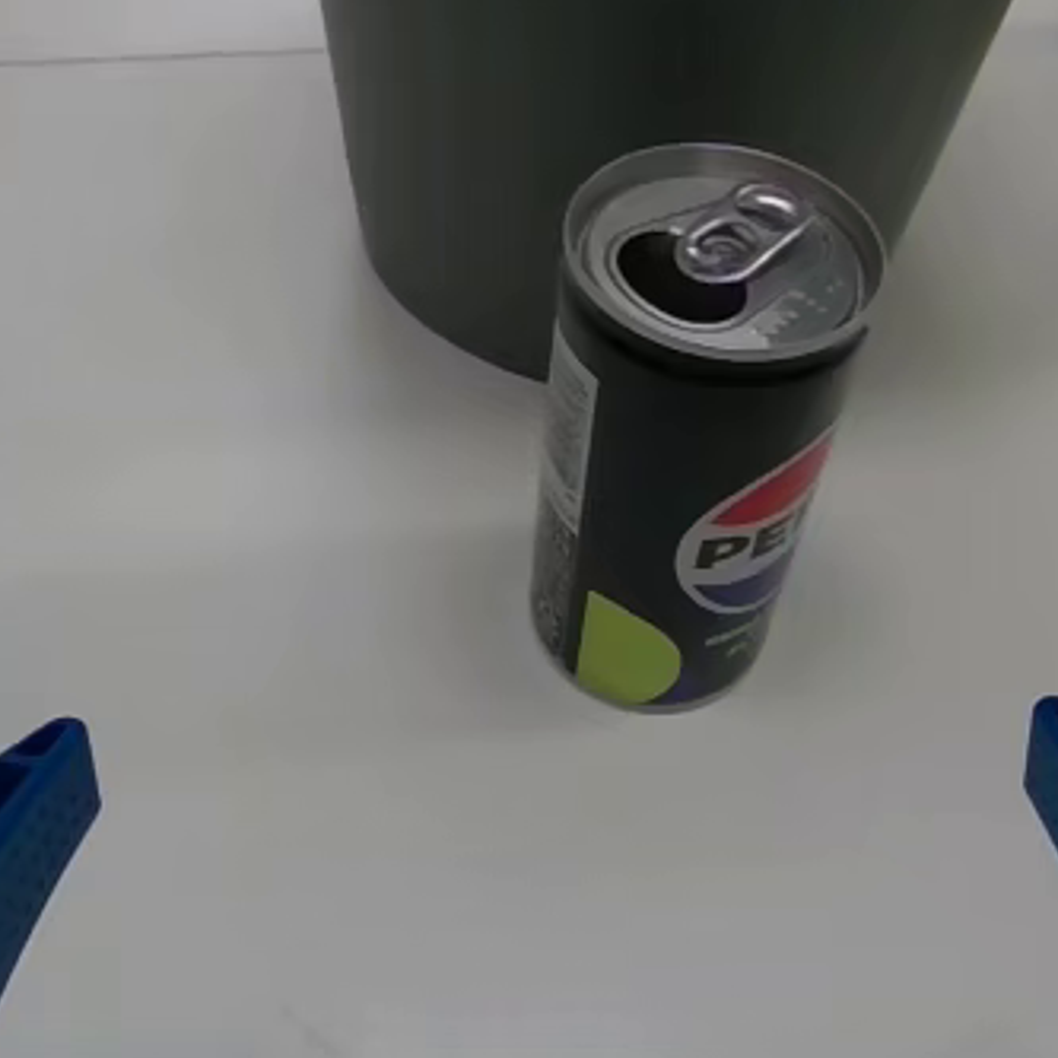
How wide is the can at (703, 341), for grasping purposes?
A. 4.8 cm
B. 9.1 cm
A

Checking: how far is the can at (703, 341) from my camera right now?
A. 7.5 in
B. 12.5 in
A

